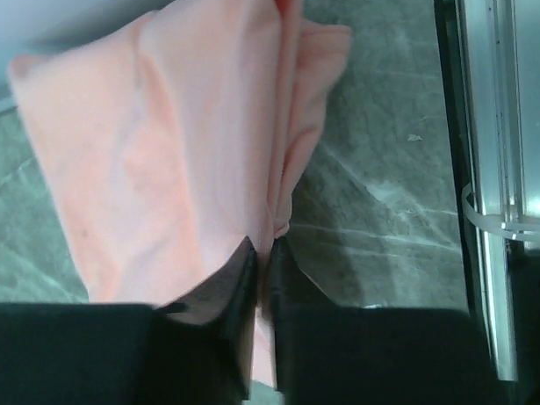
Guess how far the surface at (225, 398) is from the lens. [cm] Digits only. 7.9
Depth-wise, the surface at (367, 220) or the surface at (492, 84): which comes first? surface at (492, 84)
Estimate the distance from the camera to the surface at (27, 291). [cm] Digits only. 35.3
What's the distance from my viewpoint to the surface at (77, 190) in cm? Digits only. 24.4
